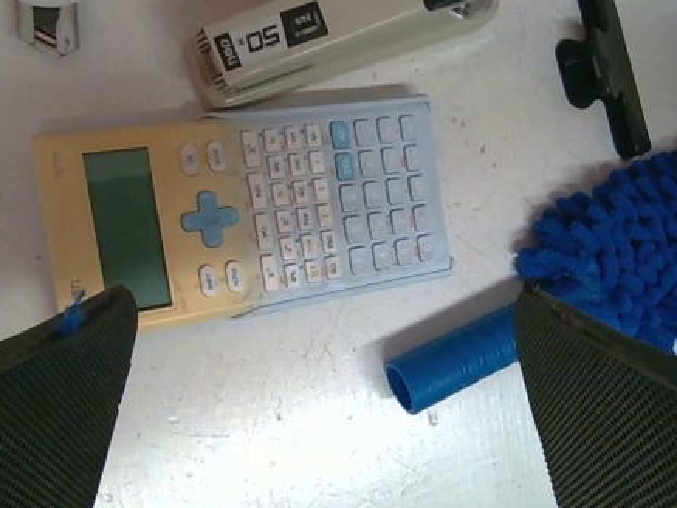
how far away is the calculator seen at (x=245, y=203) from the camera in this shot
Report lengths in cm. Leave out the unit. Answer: 23.5
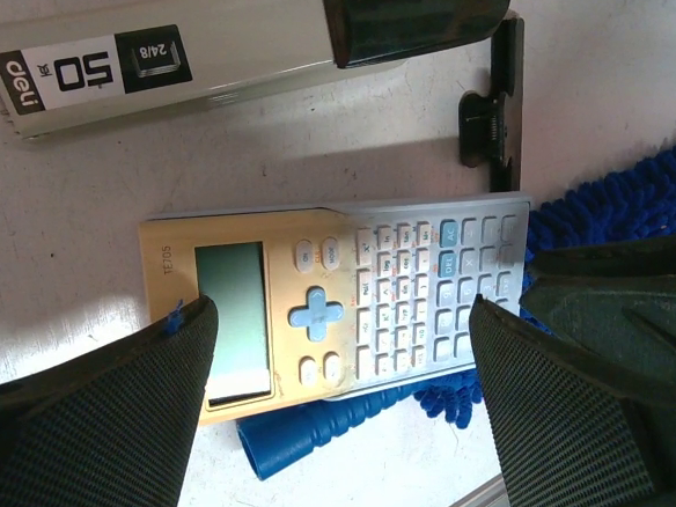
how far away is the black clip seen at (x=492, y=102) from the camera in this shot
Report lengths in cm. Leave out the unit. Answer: 22.4
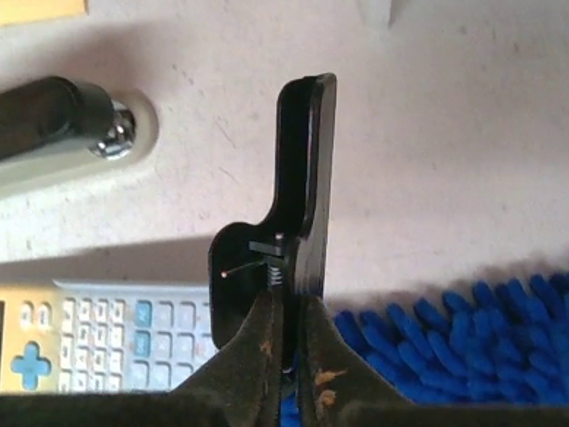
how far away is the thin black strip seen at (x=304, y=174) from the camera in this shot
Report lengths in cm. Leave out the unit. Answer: 14.5
